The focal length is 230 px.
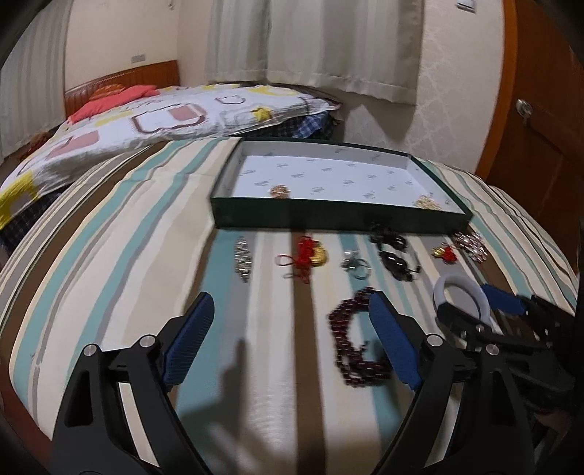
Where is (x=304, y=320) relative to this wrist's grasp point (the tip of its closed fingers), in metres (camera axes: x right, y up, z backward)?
(0.009, -0.026, -0.024)

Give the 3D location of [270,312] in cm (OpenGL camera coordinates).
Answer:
(-1.6, -5.6, -15.8)

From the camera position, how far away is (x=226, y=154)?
384mm

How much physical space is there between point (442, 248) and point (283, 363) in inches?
8.32

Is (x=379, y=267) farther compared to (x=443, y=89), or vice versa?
(x=443, y=89)

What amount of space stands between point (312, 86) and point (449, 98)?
24.90 inches

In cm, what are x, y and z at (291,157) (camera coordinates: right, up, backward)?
(-0.1, 14.1, -38.7)

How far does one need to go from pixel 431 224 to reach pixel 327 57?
0.96 m

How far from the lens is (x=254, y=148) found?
0.38m

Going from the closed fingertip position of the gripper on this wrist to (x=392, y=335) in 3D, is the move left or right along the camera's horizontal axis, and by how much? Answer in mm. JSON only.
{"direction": "right", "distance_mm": 42}

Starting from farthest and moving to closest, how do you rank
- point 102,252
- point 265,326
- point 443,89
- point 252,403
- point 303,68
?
point 303,68, point 443,89, point 102,252, point 265,326, point 252,403

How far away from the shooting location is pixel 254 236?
0.22 meters

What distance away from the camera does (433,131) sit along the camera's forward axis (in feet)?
2.45

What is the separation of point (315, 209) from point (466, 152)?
35.70 inches

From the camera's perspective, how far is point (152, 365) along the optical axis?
56mm

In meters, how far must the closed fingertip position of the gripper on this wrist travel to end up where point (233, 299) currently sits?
0.06

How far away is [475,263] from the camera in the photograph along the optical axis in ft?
0.69

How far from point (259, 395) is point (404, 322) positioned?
94 millimetres

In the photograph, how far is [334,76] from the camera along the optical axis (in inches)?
32.96

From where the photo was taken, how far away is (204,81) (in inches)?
67.66

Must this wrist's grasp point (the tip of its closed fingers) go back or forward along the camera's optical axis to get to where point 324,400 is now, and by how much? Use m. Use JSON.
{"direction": "back", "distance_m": 0.021}

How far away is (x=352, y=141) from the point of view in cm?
106.0

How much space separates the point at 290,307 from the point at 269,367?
0.05 meters

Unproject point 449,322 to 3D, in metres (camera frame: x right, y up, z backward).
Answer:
(0.121, -0.067, -0.133)

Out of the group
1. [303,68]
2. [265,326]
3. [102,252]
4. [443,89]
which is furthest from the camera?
[303,68]

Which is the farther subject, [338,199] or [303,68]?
[303,68]
